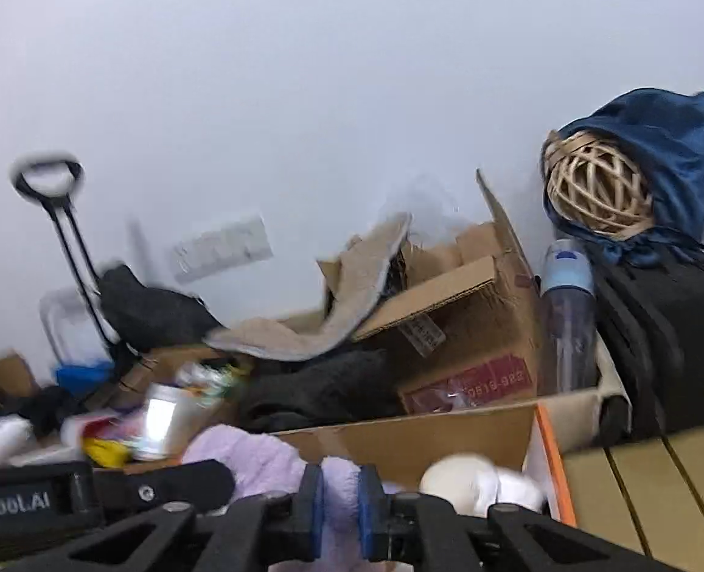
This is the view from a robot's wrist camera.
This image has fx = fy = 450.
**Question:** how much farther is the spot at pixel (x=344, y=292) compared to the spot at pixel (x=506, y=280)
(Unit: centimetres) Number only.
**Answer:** 9.6

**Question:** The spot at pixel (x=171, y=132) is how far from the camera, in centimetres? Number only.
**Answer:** 93.5

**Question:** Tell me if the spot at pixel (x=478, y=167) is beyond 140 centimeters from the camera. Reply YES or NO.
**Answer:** NO

